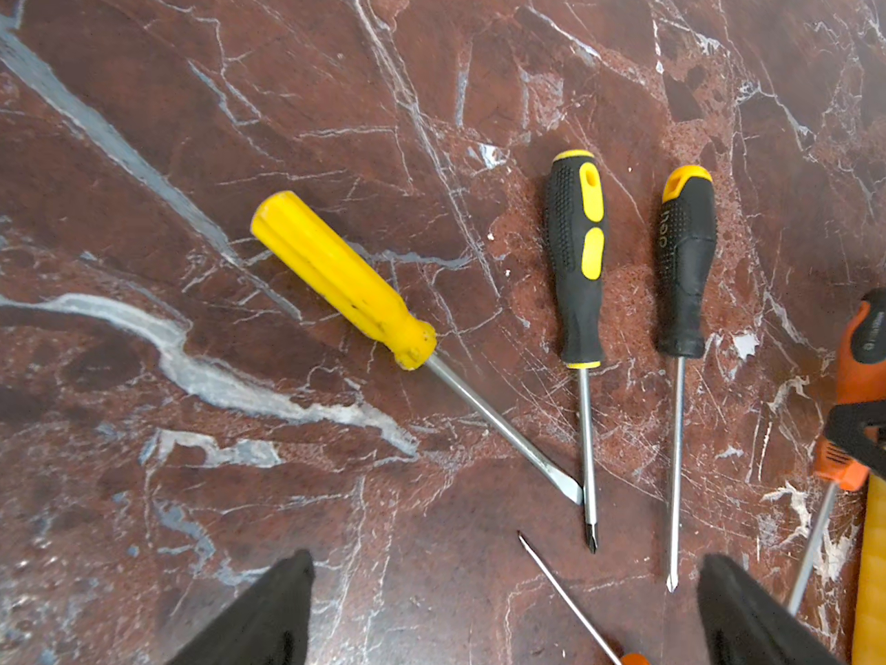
If the image's left-right axis were reversed, which side of the yellow-handled screwdriver near <575, 207> would the orange-and-black-handled screwdriver near <883, 333> be on: right or left? -> Left.
Suppose a light puff of air blows the yellow-handled screwdriver near <575, 207> slightly toward the camera's left. Do the yellow-handled screwdriver near <575, 207> and the orange-and-black-handled screwdriver near <883, 333> end up further apart or closer together? -> Further apart.
